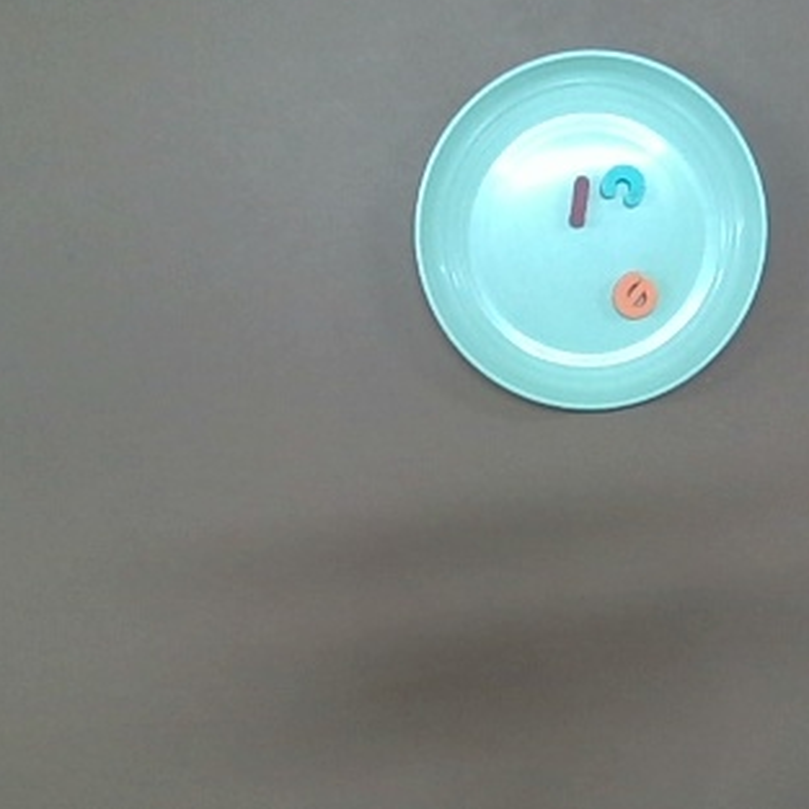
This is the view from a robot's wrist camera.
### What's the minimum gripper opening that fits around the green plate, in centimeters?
19.9 centimetres

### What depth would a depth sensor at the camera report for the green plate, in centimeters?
58.4 centimetres

